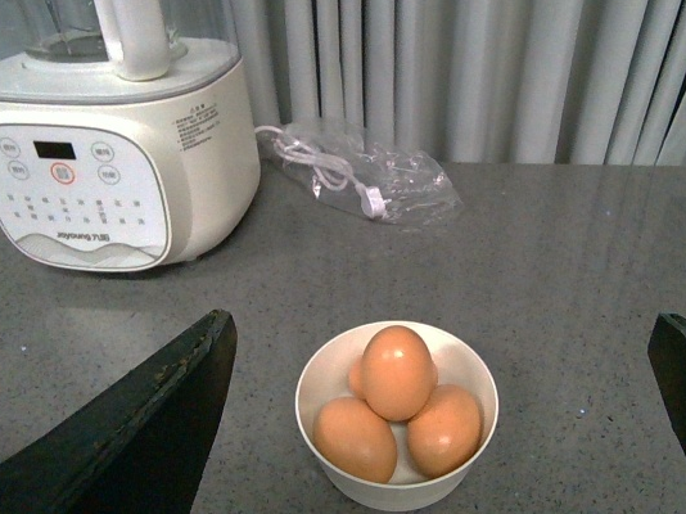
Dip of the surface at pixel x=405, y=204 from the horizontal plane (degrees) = 35
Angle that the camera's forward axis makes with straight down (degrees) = 54
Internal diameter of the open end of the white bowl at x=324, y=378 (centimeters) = 11.1
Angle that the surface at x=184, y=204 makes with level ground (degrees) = 88
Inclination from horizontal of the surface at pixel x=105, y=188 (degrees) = 89
